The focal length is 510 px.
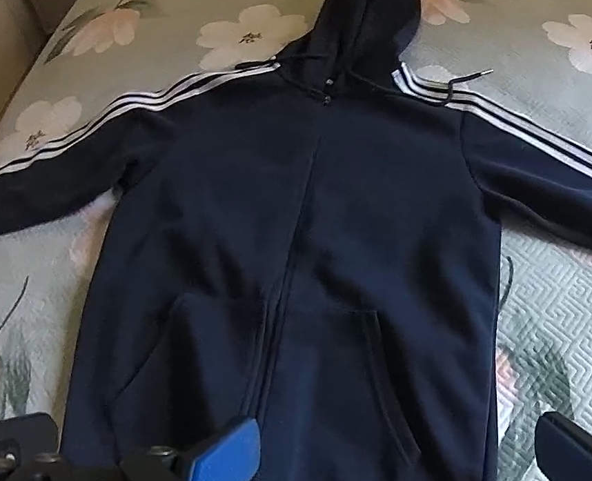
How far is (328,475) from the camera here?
467mm

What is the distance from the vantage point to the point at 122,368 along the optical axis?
1.821 feet

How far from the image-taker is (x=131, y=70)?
87.3 cm

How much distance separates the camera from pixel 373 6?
0.820 m

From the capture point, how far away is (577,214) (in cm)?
57.8

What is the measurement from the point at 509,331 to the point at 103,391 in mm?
468

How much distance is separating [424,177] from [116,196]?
429 millimetres

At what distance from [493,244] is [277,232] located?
261mm

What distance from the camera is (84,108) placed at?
83.4cm

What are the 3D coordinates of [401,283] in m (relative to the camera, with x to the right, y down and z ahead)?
(0.118, 0.048, 0.569)

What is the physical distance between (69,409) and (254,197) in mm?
346

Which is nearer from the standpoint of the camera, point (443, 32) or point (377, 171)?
point (377, 171)

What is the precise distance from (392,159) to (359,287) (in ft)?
0.652

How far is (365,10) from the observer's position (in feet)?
2.677

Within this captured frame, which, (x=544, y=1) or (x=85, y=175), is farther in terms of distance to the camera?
(x=544, y=1)

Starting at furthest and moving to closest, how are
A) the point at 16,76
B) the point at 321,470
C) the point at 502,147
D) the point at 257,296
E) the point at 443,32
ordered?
the point at 16,76
the point at 443,32
the point at 502,147
the point at 257,296
the point at 321,470

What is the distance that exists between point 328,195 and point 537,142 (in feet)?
1.008

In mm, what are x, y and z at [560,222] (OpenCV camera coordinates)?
(330, -28, 587)

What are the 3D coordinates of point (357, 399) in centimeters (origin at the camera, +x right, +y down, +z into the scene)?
(6.1, 16.2, 50.7)

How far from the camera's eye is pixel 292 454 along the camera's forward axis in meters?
0.470

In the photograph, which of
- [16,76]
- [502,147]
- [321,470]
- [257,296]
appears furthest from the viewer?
[16,76]

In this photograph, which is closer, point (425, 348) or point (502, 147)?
point (425, 348)

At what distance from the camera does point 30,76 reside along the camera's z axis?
3.066 ft
